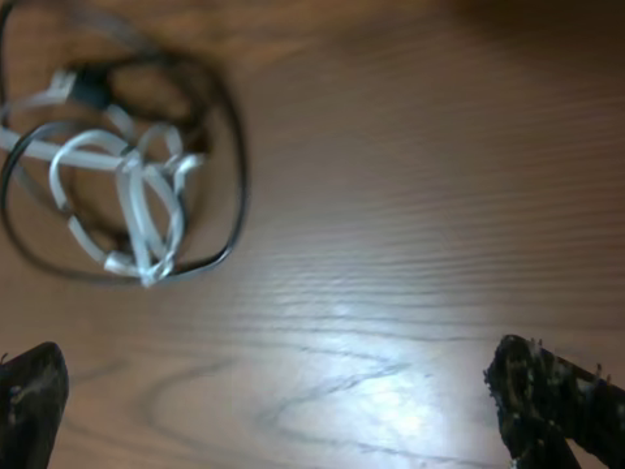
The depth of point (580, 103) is 8.0 inches.
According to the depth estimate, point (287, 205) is 9.5 inches from the camera.
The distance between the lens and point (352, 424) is 10.5 inches.
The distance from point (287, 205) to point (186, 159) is 2.6 inches.
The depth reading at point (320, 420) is 10.6 inches.
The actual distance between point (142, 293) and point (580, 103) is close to 10.4 inches.
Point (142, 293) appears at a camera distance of 10.8 inches.
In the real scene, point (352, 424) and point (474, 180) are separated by 6.4 inches, point to point.
